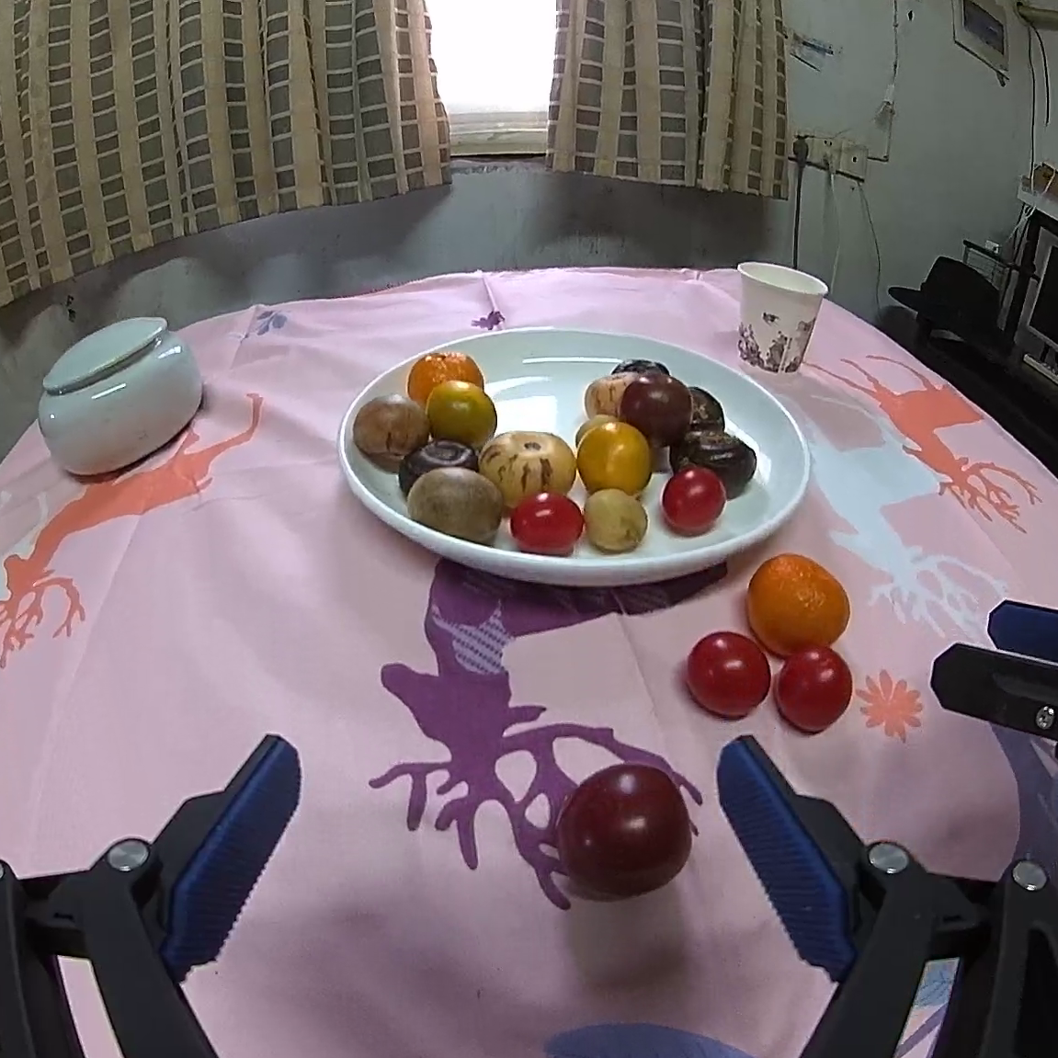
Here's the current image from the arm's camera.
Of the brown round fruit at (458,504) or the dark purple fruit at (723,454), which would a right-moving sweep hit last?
the dark purple fruit
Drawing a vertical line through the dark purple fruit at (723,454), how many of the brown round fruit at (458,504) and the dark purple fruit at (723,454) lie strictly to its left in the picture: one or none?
one
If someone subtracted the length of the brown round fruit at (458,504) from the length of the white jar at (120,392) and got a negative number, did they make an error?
yes
